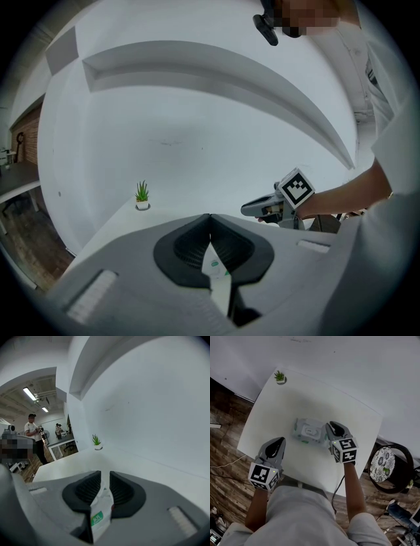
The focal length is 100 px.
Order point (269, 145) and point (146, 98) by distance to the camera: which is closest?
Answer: point (146, 98)
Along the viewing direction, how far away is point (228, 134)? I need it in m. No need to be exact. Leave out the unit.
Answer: 0.50
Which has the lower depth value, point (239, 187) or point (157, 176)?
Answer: point (157, 176)
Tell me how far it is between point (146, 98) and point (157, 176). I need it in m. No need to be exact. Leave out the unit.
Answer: 0.40
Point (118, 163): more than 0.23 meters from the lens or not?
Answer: Yes
